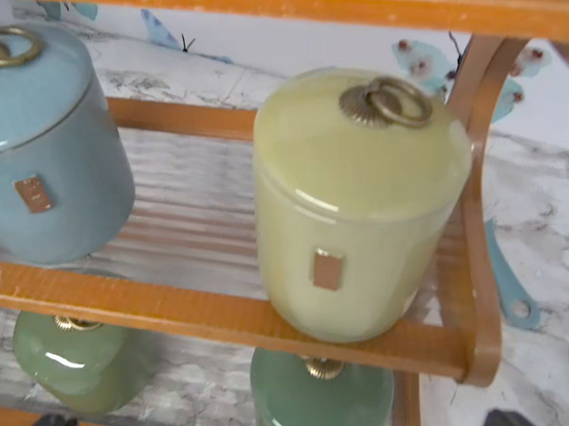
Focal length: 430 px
Longest visible extent of the pale yellow canister at (x=361, y=149), in cm?

10.4

I'd like the distance from the camera to the blue canister at (x=1, y=111). I need it in cm.

16.5

Which is farther out, the green canister at (x=322, y=400) or the pale yellow canister at (x=361, y=149)?

green canister

How far would I have to move to get from the green canister at (x=322, y=400) to the blue canister at (x=1, y=111) in a straight line, in cm?

19.3

